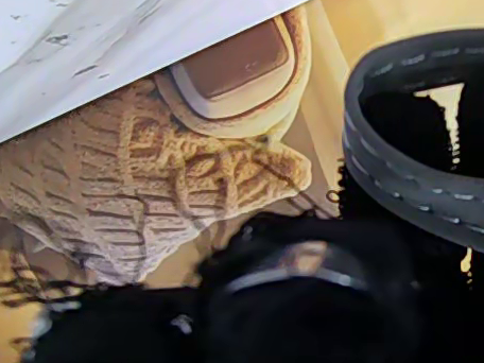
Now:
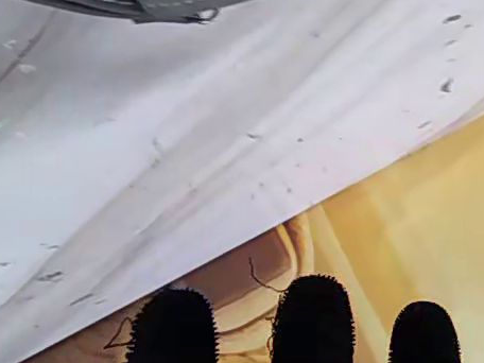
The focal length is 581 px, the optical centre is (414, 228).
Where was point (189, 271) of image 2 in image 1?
[189, 54]
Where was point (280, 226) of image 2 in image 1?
[278, 17]
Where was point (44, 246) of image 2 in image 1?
[53, 3]
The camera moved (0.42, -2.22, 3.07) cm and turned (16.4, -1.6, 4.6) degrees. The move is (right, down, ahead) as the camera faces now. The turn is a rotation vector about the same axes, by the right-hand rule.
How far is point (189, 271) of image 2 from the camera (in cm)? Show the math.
Same point in image 1: (189, 54)
Lens distortion: small
Corrected for the turn = (189, 54) rotated by (-16.4, 1.6, -4.6) degrees = (210, 243)
Parallax in y = 243 - 271 = -28 px
Pixels from centre = 243 - 228 = 15 px
Depth = (focal length · move down - pixels from centre · move ahead) / parallax = (581 · (-2.22) - 15 · 3.07) / (-28) = (-1289.82 - 46.05) / (-28) = -1335.87 / (-28) = 47.7 cm
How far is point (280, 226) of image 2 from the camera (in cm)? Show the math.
Same point in image 1: (278, 17)
Lens distortion: small
Corrected for the turn = (278, 17) rotated by (-16.4, 1.6, -4.6) degrees = (293, 202)
Parallax in y = 202 - 226 = -24 px
Pixels from centre = 202 - 228 = -26 px
Depth = (focal length · move down - pixels from centre · move ahead) / parallax = (581 · (-2.22) - (-26) · 3.07) / (-24) = (-1289.82 - (-79.82)) / (-24) = -1210 / (-24) = 50.4 cm
